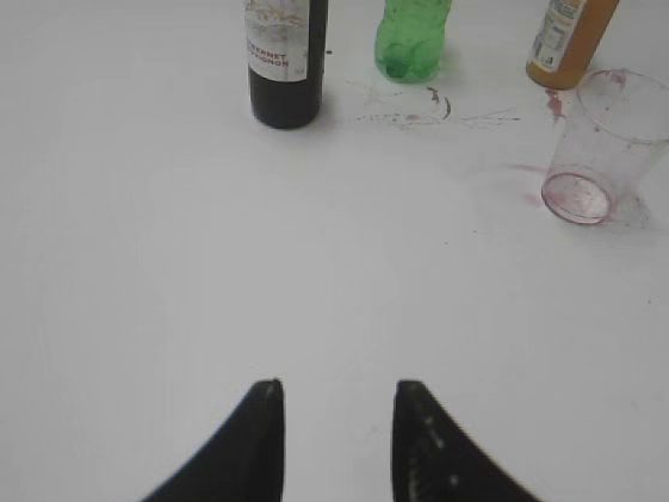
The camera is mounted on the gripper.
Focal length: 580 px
Measured along the approach axis, the fingertips are short of the cup at pixel (611,146) by 30.7 cm.
The horizontal and vertical correction to target the cup at pixel (611,146) is 18.9 cm right and 1.1 cm up.
